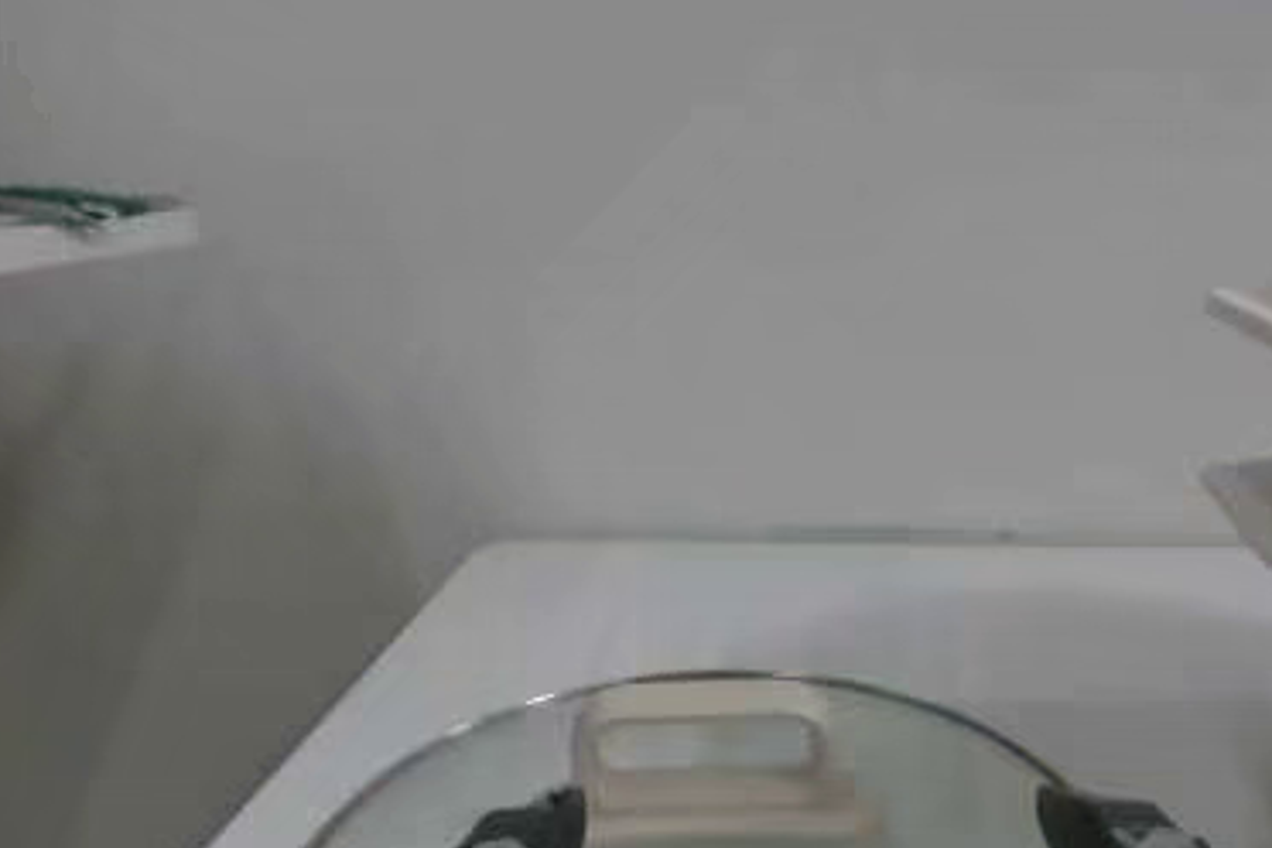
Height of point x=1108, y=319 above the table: 14 centimetres
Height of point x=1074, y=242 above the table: 18 centimetres
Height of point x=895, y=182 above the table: 21 centimetres
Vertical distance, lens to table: 25 centimetres
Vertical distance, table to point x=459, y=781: 0 centimetres
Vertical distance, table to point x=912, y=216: 19 centimetres
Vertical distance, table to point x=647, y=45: 29 centimetres
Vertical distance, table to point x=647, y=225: 19 centimetres
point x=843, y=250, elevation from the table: 18 centimetres
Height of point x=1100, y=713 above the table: 0 centimetres
